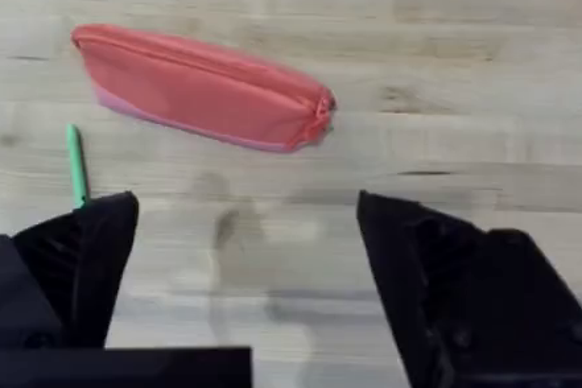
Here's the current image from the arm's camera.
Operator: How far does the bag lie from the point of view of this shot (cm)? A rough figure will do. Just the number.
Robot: 39
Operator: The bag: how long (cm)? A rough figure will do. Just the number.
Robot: 22
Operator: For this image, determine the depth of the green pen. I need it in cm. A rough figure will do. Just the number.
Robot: 46
